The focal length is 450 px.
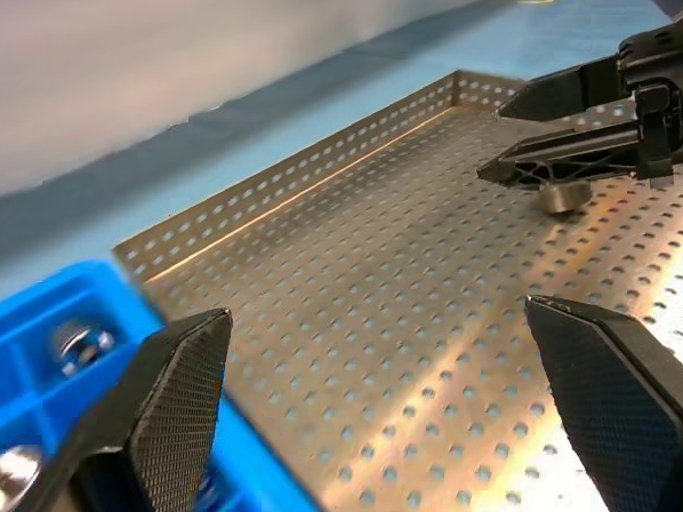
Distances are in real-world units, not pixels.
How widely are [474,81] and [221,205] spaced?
1.010 ft

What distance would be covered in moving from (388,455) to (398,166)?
275 millimetres

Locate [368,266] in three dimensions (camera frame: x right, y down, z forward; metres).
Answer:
(0.019, 0.008, 0.325)

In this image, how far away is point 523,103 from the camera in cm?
30.7

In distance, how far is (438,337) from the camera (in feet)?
0.883

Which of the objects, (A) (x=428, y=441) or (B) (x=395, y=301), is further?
(B) (x=395, y=301)

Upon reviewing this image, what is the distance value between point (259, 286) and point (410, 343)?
12.0 centimetres

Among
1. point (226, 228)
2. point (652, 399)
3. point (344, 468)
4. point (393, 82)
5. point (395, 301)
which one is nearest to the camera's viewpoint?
point (652, 399)

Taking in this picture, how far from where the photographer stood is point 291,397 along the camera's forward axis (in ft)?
0.831

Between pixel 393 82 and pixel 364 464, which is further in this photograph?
pixel 393 82

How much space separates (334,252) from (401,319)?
0.085 m

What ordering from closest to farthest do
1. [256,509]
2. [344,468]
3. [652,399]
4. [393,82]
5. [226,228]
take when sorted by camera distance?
[652,399], [256,509], [344,468], [226,228], [393,82]

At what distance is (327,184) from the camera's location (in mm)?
419

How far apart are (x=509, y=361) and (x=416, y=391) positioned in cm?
5.4

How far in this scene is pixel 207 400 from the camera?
0.086 m

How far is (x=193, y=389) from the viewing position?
79 mm

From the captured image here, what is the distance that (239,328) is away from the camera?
297 millimetres

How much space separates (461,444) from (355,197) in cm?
23.1

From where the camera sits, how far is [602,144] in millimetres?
257

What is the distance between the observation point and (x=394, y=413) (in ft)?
0.775

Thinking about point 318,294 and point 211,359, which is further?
point 318,294

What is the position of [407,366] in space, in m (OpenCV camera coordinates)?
(0.037, 0.063, 0.257)

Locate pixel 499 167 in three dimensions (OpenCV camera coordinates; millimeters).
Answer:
(107, -60, 307)
